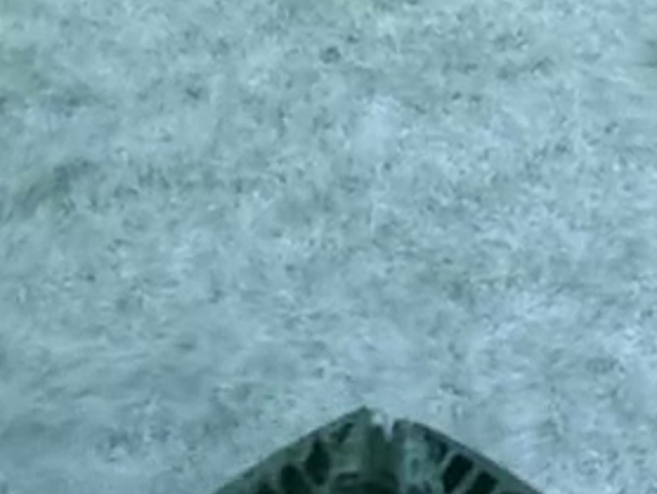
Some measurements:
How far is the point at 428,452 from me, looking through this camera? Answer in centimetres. Around 11.9 centimetres
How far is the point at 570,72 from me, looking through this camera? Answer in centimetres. Around 19.5 centimetres
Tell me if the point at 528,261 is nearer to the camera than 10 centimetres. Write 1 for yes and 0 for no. 0
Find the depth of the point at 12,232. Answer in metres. Around 0.181 metres
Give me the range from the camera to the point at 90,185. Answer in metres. Around 0.184 metres
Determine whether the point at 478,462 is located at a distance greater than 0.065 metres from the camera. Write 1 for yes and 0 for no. 1
